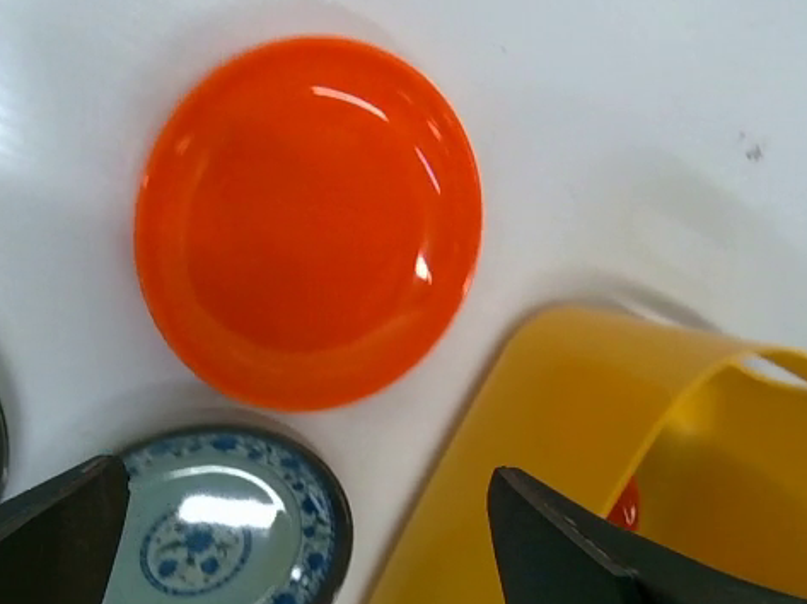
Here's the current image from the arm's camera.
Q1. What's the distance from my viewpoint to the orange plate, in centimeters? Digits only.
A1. 27.9

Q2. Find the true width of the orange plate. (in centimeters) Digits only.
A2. 14.9

